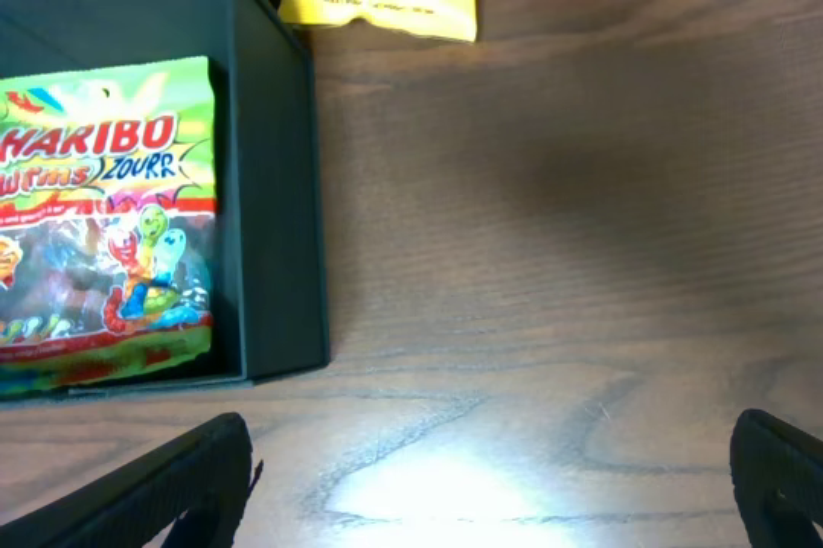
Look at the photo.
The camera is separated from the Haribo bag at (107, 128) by 11 inches.
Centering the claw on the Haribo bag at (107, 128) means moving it 8 inches to the left and 1 inch up.
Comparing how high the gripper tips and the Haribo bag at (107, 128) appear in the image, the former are lower.
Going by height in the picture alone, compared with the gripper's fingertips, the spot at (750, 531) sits lower.
